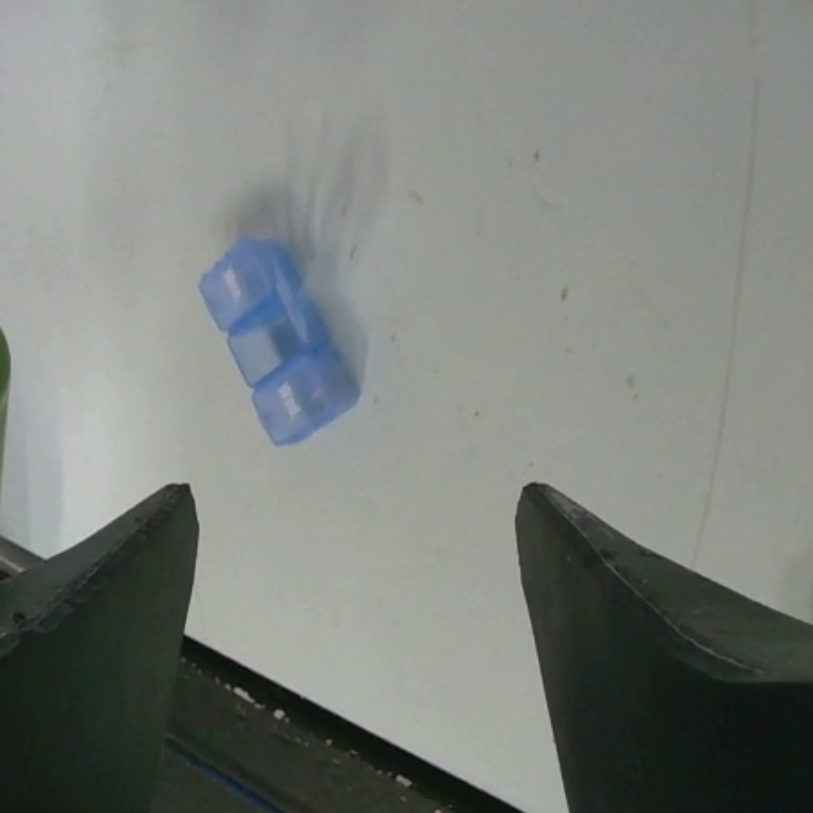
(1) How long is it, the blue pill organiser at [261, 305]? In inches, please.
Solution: Around 3.4 inches.
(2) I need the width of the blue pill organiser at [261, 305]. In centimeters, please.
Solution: Around 4.3 centimeters.
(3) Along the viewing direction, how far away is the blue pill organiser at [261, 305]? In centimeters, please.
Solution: Around 33.2 centimeters.
